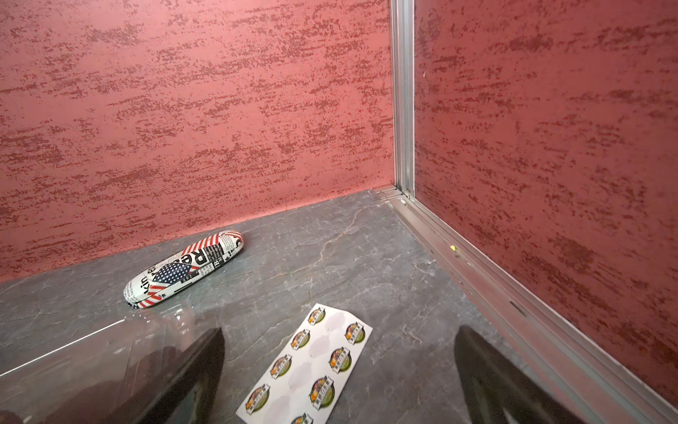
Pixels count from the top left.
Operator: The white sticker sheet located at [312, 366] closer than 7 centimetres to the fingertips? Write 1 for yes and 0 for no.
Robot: 0
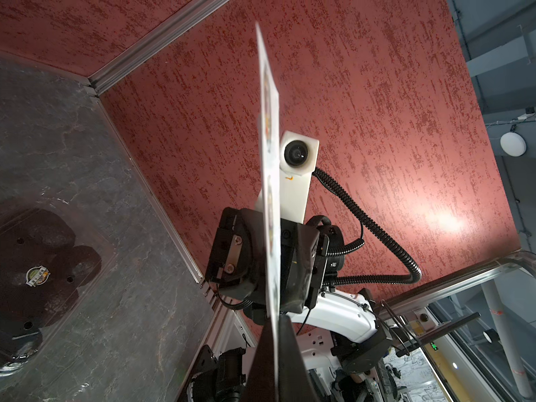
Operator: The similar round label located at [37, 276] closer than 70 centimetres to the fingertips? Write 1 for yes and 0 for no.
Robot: 1
